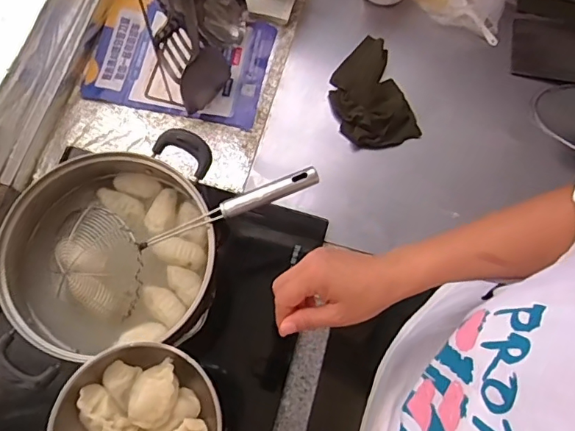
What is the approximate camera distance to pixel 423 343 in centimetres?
55.3

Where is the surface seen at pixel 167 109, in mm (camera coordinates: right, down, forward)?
(-190, -167, 793)

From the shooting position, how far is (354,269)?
45.9 centimetres

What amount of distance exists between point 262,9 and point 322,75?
5.89 inches

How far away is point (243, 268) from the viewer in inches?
34.79

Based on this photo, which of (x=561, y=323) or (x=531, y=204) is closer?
(x=561, y=323)

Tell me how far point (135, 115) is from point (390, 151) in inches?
15.95

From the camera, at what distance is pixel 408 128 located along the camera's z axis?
2.580 ft

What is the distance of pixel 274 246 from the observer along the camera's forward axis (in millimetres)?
890

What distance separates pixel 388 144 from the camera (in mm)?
781

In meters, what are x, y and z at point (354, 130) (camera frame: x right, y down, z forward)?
(0.103, -0.131, 0.774)

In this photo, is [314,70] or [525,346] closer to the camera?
[525,346]

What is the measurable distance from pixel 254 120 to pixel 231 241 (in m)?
0.217

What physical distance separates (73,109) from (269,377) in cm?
54.8

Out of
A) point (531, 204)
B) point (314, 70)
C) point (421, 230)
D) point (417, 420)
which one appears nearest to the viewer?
point (417, 420)

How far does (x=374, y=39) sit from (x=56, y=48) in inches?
19.87

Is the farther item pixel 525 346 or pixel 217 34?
pixel 217 34

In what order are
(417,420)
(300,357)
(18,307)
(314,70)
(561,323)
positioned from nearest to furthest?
(561,323) < (417,420) < (18,307) < (300,357) < (314,70)

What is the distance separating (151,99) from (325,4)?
0.348 metres

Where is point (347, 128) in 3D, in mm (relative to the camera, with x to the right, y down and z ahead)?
(93, -136, 780)

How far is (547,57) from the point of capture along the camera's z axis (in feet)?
2.754

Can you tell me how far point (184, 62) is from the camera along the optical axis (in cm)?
73.1

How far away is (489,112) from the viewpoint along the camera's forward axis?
0.822 m
